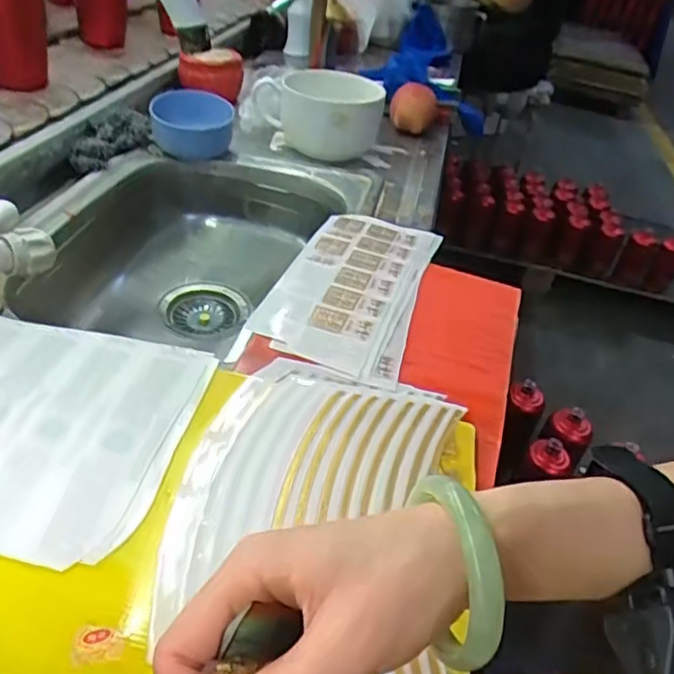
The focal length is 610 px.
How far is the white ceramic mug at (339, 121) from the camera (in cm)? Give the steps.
Edge pixels: (279, 115), (382, 115)
Real size: about 15.3 cm
Size in pixels = 382 - 279 = 103 px
Distance from the camera = focal length * real size / size in pixels = 610 * 15.3 / 103 = 90.6 cm
